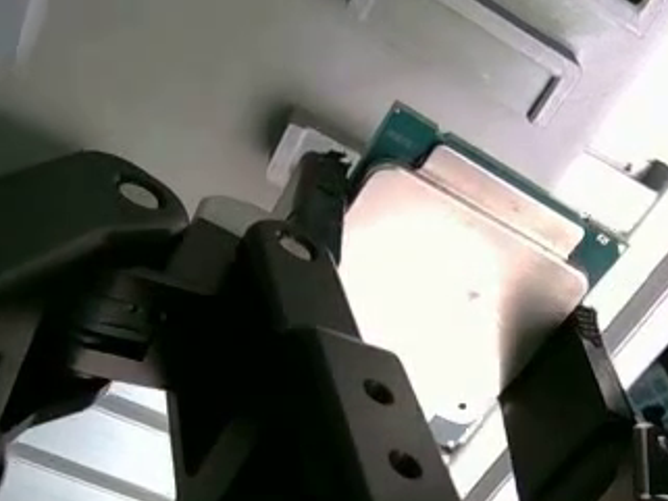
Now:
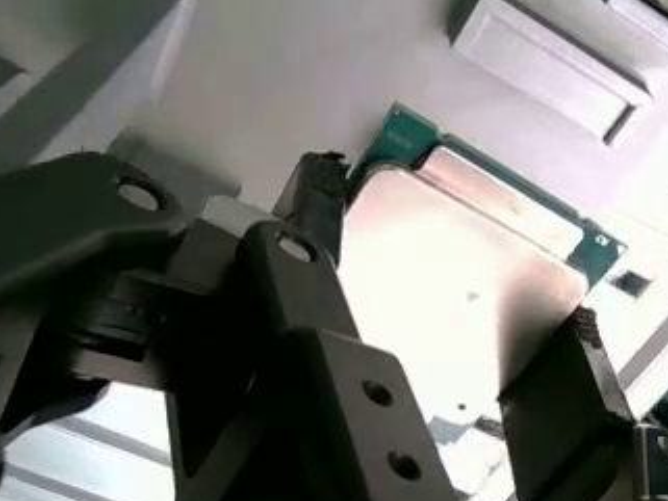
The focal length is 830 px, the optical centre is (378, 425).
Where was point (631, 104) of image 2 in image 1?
[555, 75]
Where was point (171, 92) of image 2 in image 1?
[42, 63]
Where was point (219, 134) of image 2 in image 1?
[100, 111]
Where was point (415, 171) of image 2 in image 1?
moved
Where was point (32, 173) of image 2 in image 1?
on the gripper
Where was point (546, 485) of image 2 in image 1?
on the gripper
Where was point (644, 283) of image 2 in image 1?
hidden
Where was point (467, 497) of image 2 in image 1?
out of view
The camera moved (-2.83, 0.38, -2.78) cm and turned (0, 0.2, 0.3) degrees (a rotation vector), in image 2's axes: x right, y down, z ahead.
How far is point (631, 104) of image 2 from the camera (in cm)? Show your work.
Match in image 1: (555, 75)
Lens distortion: small
Corrected for the turn = (555, 75) rotated by (0, -0.2, -0.3) degrees = (550, 74)
Parallax in x = 550 − 631 = -81 px
Pixels from centre = 550 − 378 = 172 px
Depth = (focal length × move right − pixels from centre × move ahead) ÷ parallax = (830 × (-2.83) − 172 × (-2.78)) ÷ (-81) = (-2348.9 − (-478.16)) ÷ (-81) = -1870.74 ÷ (-81) = 23.1 cm
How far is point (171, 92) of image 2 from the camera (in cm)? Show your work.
Match in image 1: (42, 63)
Lens distortion: small
Corrected for the turn = (42, 63) rotated by (0, -0.2, -0.3) degrees = (37, 64)
Parallax in x = 37 − 171 = -134 px
Pixels from centre = 37 − 378 = -341 px
Depth = (focal length × move right − pixels from centre × move ahead) ÷ parallax = (830 × (-2.83) − (-341) × (-2.78)) ÷ (-134) = (-2348.9 − 947.98) ÷ (-134) = -3296.88 ÷ (-134) = 24.6 cm
